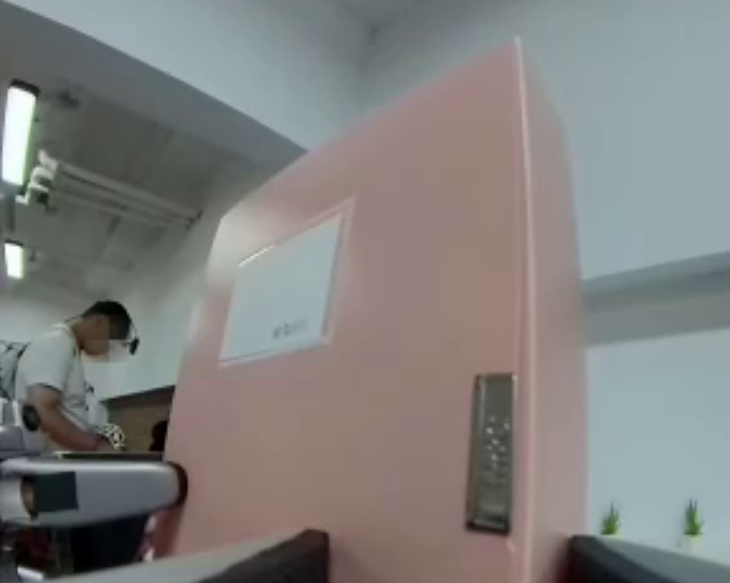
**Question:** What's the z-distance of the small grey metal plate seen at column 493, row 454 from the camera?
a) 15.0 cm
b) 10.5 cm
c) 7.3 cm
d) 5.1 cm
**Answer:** c)

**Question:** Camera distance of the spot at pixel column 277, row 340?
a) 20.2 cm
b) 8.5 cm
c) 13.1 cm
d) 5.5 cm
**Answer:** c)

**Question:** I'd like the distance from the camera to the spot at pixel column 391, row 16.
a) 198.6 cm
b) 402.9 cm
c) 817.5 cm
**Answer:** a)

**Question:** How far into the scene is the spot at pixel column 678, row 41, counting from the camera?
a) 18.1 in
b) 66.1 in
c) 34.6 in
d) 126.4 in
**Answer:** c)

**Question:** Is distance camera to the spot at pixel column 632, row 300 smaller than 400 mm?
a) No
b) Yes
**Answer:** a)

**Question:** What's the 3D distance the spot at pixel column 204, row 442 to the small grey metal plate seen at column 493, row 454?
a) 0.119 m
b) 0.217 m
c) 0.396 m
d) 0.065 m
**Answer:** a)

